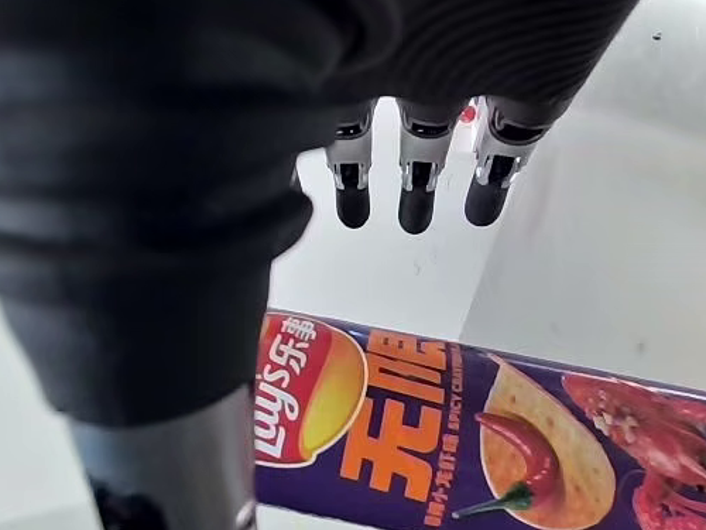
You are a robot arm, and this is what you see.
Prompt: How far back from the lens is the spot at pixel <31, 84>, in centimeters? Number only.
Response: 4.2

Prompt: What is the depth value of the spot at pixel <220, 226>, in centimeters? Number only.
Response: 5.4

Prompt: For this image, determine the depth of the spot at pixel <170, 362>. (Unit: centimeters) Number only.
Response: 5.8

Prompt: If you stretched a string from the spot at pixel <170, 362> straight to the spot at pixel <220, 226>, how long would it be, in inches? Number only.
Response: 0.8

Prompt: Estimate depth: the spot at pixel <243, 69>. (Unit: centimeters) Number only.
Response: 4.7

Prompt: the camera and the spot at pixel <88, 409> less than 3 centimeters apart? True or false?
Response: False.

